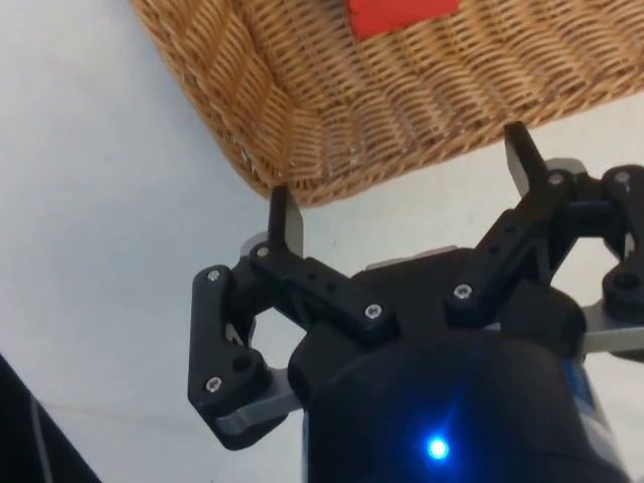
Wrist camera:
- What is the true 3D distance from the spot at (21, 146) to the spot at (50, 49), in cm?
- 7.5 cm.
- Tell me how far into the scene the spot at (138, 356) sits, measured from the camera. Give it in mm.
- 546 mm.
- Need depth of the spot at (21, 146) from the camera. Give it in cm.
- 40.0 cm.
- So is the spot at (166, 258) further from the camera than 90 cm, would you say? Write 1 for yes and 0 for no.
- 0
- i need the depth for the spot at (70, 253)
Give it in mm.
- 462 mm.
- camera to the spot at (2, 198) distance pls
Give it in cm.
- 42.8 cm.
